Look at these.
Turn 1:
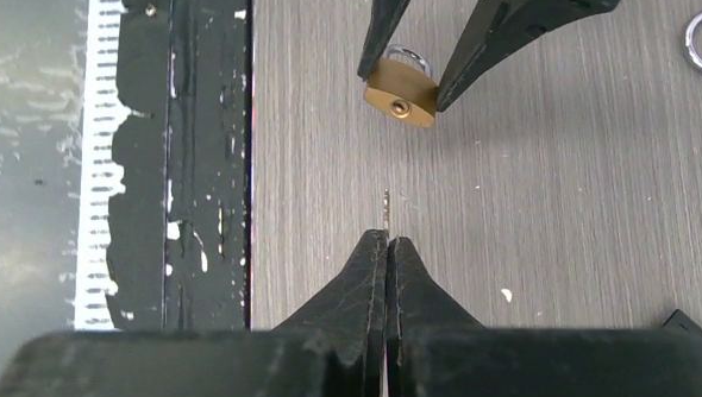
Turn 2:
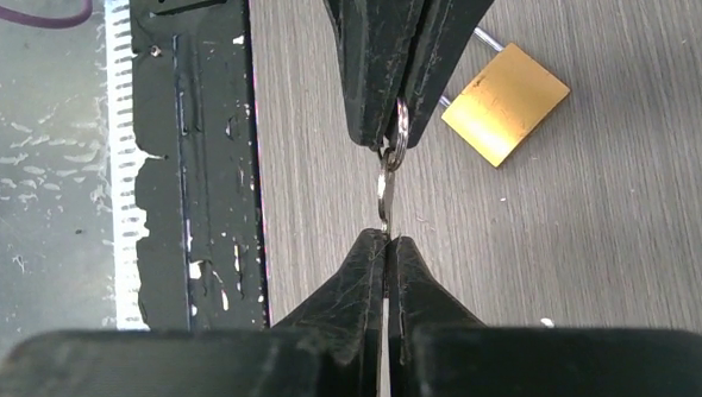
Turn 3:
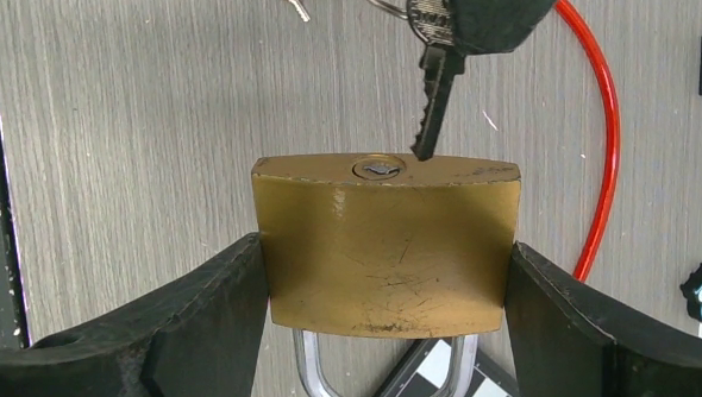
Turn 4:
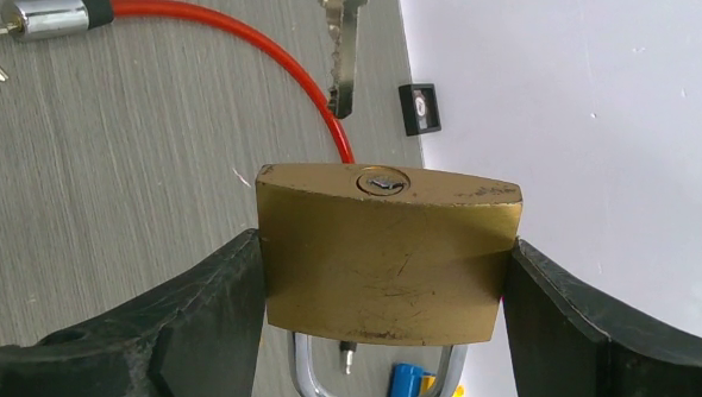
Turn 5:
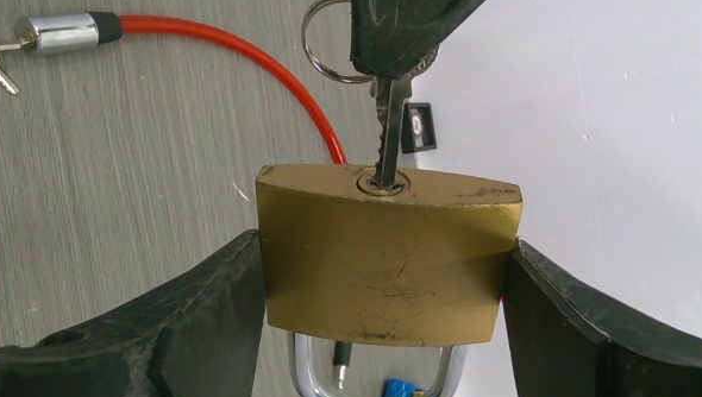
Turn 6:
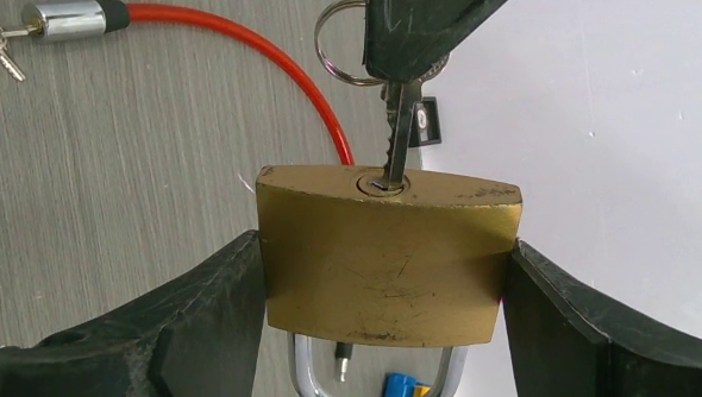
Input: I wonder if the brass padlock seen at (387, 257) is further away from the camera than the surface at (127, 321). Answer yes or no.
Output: Yes
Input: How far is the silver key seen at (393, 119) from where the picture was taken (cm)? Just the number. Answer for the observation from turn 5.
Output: 12.2
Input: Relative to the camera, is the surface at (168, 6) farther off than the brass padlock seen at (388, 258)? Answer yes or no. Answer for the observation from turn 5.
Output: Yes
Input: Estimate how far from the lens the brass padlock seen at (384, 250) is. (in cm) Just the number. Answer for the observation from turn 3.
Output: 13.0
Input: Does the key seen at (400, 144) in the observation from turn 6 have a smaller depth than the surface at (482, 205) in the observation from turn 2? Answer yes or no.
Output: Yes
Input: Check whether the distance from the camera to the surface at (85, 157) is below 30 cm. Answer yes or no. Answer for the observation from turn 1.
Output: No
